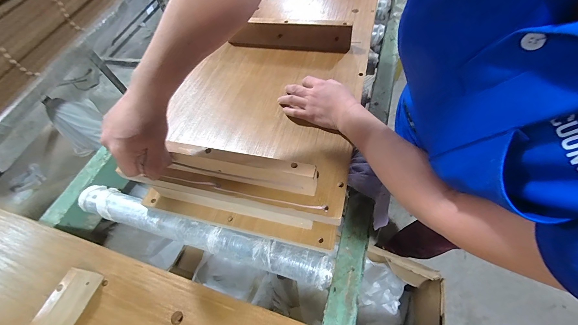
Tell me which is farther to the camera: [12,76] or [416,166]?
[12,76]

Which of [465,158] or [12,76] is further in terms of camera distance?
[12,76]

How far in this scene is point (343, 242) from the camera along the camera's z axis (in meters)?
0.465

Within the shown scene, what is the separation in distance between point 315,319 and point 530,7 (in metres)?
0.867

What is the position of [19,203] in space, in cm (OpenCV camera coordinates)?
(-131.1, 19.9, 121.6)

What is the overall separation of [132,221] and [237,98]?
0.345m

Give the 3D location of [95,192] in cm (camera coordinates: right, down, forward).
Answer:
(-44.3, 6.9, 57.2)

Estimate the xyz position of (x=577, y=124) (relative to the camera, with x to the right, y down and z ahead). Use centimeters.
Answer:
(16.7, -2.2, 14.4)

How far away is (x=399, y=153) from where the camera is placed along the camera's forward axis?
1.095 ft

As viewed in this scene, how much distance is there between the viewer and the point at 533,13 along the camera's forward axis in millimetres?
153

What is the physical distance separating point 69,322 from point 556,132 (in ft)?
2.071

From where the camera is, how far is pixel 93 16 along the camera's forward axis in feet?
3.457

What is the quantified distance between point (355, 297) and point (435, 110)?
1.058 ft

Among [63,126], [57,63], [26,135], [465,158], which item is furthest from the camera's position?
[26,135]

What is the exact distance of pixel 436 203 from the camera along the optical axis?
277 mm

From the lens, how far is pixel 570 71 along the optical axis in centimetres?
14.2

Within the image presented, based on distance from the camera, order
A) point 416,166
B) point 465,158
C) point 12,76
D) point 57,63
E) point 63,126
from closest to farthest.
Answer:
point 465,158
point 416,166
point 12,76
point 57,63
point 63,126

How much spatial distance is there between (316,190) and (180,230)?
304mm

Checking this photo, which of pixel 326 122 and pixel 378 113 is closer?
pixel 326 122

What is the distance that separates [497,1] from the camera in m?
0.172

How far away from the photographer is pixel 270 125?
0.470 meters

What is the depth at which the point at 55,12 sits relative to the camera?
89.5 cm

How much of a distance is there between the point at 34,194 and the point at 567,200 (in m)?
1.845
